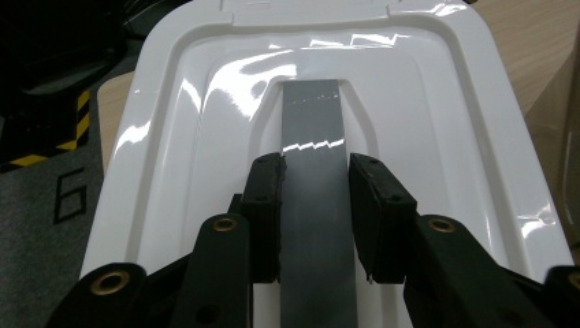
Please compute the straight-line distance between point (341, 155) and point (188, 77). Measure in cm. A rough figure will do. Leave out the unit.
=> 12
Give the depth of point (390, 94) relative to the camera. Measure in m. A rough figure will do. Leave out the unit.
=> 0.18
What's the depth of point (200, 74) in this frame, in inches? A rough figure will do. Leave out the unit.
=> 8
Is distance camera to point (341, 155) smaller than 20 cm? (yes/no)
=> Yes
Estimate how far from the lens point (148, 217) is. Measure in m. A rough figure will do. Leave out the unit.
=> 0.15
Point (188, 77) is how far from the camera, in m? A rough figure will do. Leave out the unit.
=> 0.19
